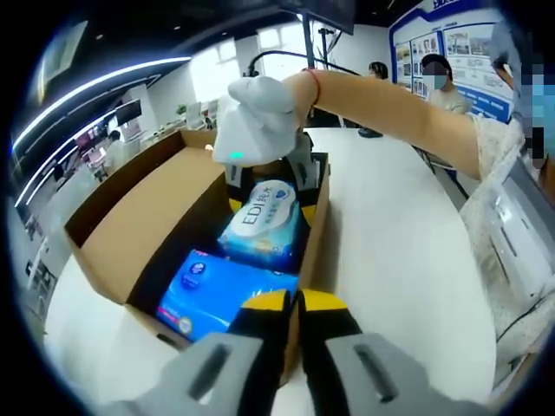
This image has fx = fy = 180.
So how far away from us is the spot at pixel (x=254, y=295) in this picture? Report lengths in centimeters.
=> Roughly 14.5 cm.
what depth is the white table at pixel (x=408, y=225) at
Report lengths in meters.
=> 0.255 m, roughly.
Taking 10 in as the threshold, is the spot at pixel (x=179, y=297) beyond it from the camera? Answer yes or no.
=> no
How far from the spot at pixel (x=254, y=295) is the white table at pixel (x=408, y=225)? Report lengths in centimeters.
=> It comes to 25.7 cm.
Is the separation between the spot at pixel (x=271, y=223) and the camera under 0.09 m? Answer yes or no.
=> no
